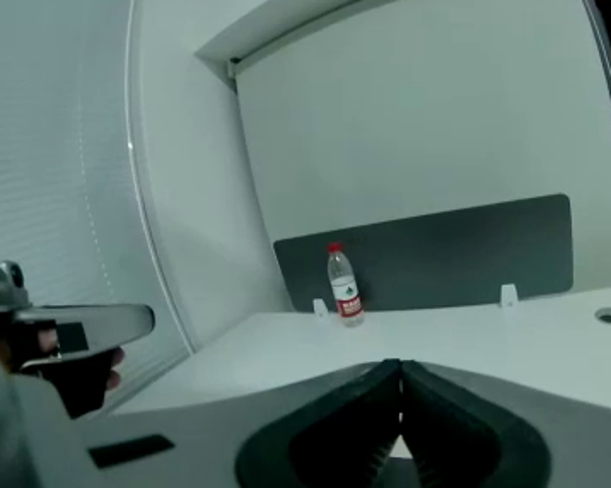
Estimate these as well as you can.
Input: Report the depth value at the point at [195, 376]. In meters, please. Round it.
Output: About 0.69 meters
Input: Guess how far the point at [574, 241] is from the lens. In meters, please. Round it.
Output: About 0.46 meters
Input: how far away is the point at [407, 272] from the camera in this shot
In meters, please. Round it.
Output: About 0.61 meters
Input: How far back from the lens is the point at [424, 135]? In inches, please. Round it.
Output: About 26 inches
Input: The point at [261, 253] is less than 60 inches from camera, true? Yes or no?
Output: Yes
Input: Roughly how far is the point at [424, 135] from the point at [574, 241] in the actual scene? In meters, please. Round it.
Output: About 0.56 meters
